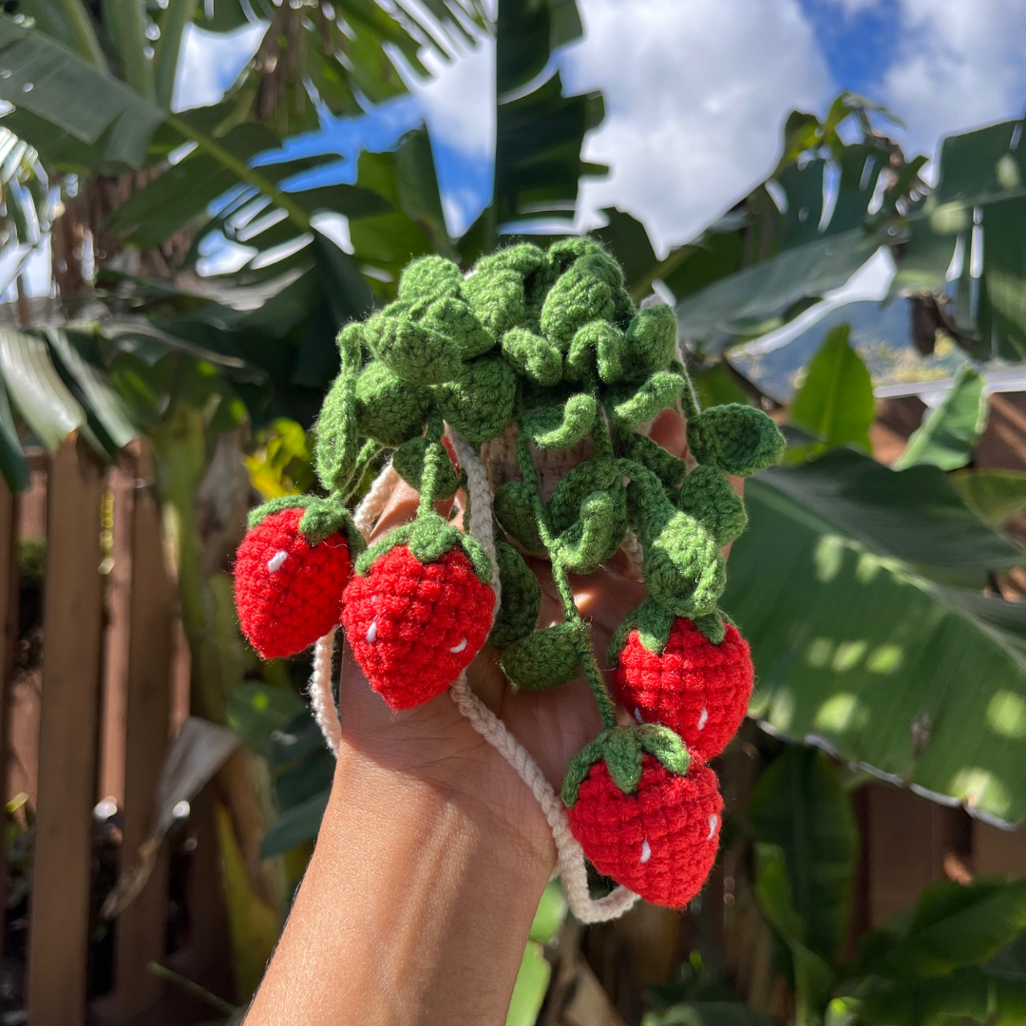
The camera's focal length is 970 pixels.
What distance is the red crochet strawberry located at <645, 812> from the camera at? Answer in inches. 10 in
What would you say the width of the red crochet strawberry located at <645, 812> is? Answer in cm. 4 cm
